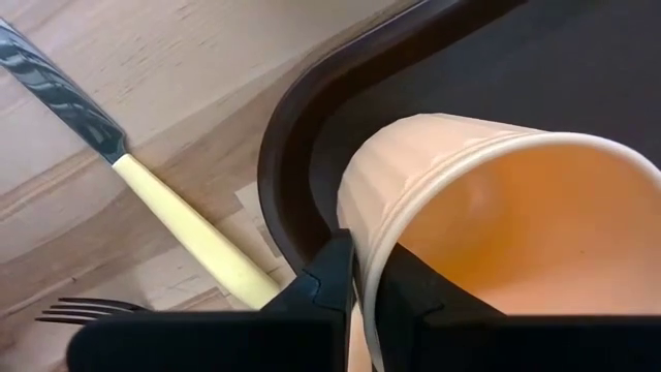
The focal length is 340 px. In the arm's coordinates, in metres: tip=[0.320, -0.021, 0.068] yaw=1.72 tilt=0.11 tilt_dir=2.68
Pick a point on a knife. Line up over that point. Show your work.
Knife: pixel (186, 233)
Where the gripper would land: (363, 247)
Gap right in the picture ≈ -0.083 m
Gap up in the picture ≈ -0.020 m, after correcting for the viewing angle (in raw pixels, the point is above the landing spot)
Picture right, in the arm's axes = (cos(yaw), sin(yaw)) = (cos(1.72), sin(1.72)) = (-0.149, 0.989)
Picture up, in the arm's axes = (-sin(yaw), cos(yaw)) = (-0.989, -0.149)
Move = gap right · picture right + gap up · picture up = -0.083 · (-0.149, 0.989) + (-0.020) · (-0.989, -0.149) = (0.032, -0.079) m
Goal = tip + move = (0.320, -0.021) + (0.032, -0.079) = (0.352, -0.100) m
Length of the move = √(0.032² + (-0.079)²) = 0.085 m
Lined up before the move (within 0.02 m)? 0.085 ≥ 0.02, so no
